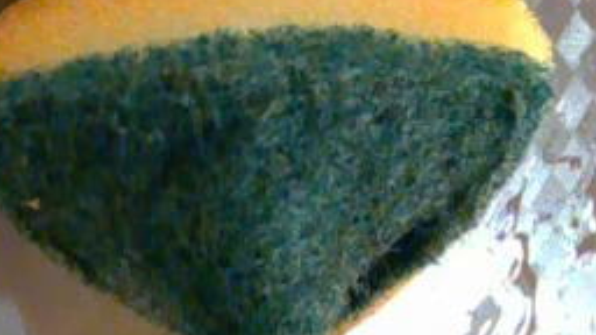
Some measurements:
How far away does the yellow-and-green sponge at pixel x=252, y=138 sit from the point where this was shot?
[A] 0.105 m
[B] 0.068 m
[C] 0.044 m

B

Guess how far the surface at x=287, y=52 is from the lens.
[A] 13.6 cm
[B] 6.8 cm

B

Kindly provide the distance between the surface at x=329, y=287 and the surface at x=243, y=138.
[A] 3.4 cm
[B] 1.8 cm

B

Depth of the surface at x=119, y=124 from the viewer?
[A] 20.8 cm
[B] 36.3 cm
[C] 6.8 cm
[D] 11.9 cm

C

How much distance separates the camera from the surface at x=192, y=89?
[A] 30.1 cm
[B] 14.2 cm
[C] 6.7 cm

C

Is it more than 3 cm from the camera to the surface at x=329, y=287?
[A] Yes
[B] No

A

